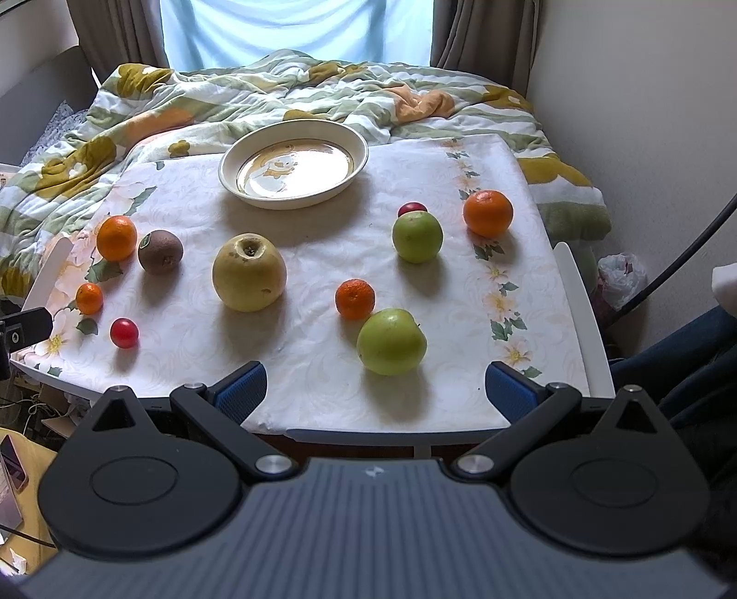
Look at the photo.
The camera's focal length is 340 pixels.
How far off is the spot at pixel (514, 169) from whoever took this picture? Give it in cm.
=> It's about 44.5 centimetres away.
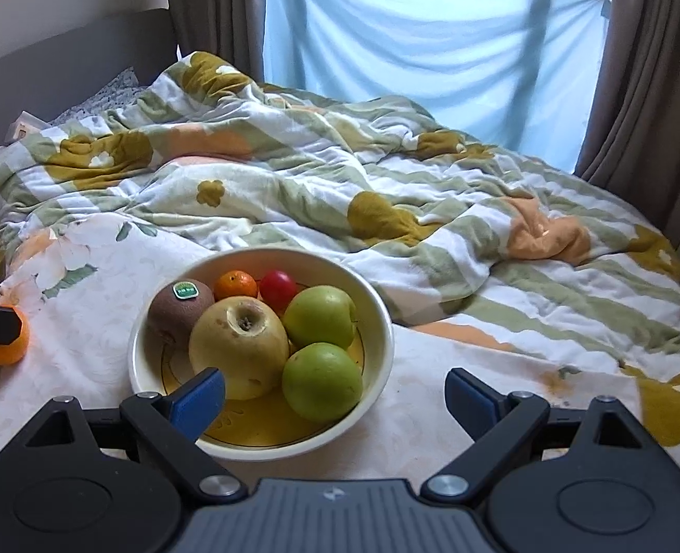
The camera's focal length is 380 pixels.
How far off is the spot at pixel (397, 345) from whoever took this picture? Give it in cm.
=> It's about 31.8 centimetres away.
